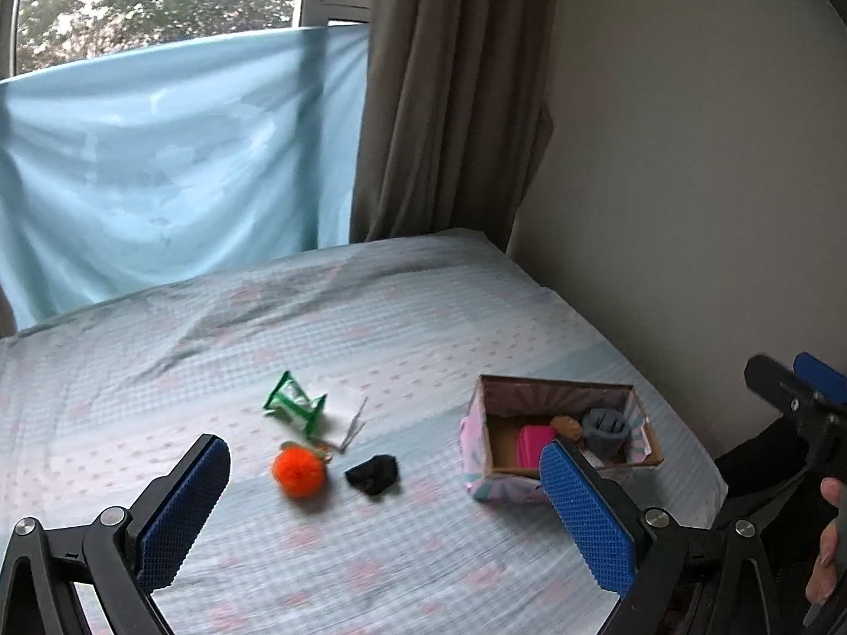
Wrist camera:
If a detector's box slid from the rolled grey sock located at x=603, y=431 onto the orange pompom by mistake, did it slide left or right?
Left.
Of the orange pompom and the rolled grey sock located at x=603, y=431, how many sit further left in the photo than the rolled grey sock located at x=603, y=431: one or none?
One.
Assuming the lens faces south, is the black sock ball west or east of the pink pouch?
East.
